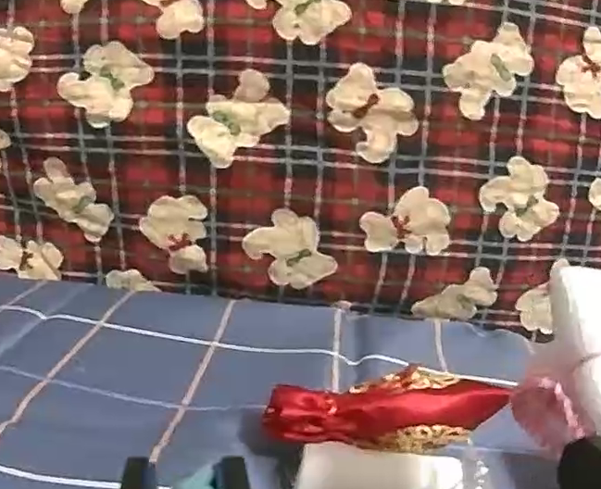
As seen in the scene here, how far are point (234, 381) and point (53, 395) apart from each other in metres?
0.12

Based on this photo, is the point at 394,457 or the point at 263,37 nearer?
the point at 394,457

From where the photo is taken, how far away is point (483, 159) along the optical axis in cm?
44.6

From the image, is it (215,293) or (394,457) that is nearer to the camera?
(394,457)

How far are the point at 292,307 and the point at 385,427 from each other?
23.8 centimetres

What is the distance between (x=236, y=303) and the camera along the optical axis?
18.73 inches

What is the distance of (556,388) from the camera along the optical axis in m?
0.13

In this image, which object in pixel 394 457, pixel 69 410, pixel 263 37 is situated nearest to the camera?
pixel 394 457

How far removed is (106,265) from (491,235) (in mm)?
342

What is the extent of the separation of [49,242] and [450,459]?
402 mm

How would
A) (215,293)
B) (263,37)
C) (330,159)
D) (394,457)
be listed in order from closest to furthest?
(394,457), (263,37), (330,159), (215,293)

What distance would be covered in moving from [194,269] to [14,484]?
28.1cm

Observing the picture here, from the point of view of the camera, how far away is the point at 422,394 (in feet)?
0.83

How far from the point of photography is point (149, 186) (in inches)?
17.76

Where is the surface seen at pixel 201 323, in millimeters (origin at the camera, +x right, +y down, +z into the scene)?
(-77, 61, 433)

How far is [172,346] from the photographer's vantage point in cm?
39.1

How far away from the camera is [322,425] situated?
256 mm

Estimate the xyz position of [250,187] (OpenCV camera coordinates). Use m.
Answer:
(-0.039, -0.045, 0.449)

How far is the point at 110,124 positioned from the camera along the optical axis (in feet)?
1.41

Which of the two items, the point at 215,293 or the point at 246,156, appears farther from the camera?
the point at 215,293

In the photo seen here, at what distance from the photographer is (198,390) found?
33.8 cm

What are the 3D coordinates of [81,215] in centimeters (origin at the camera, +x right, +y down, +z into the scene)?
(-19.1, -2.9, 47.1)

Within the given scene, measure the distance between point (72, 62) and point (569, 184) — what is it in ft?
1.39
